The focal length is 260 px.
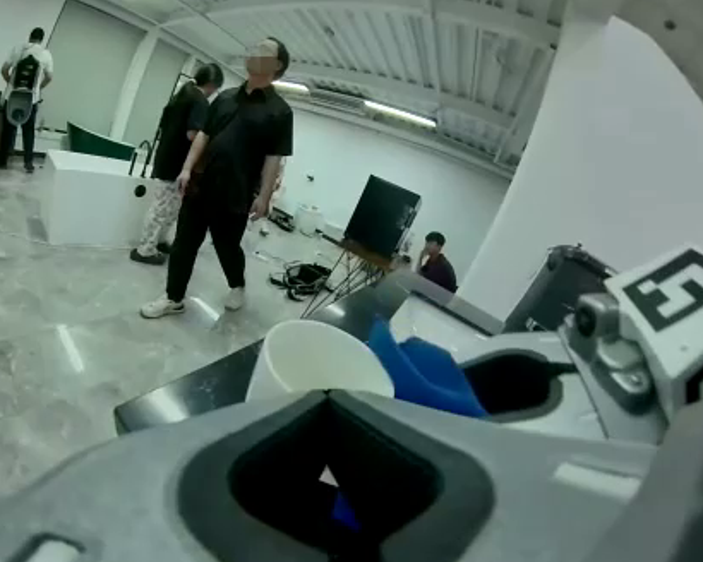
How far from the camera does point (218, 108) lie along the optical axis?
1.10m

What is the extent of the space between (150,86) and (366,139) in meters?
4.05

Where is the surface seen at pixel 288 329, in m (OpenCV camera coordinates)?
(-0.038, 0.030, 0.155)

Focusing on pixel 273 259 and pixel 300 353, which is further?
pixel 273 259

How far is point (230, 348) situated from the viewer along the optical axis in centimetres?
144.4

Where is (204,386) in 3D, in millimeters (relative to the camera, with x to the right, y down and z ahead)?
(-110, 82, 173)

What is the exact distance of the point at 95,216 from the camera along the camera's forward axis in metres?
1.39

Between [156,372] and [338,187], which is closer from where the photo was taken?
[156,372]

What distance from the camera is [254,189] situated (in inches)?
50.14

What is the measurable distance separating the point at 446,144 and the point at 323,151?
88.05 inches

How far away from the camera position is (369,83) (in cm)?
327.3

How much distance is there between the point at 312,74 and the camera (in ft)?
11.32

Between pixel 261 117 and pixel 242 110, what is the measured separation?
11.5 cm

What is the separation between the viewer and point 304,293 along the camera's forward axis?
8.274 ft

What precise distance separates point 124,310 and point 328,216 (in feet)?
12.79

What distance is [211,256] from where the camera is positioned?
2.33 m

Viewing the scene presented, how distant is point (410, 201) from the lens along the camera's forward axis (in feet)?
5.61

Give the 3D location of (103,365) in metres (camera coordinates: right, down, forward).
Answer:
(-1.137, 0.415, 0.872)

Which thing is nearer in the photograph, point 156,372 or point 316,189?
point 156,372

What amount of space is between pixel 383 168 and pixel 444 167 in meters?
1.08

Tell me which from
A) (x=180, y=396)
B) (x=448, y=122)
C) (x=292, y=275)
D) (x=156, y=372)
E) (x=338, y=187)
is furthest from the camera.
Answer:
(x=338, y=187)

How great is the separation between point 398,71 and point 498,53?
1489 mm

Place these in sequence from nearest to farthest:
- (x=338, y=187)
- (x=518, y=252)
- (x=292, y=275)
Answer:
(x=518, y=252), (x=292, y=275), (x=338, y=187)
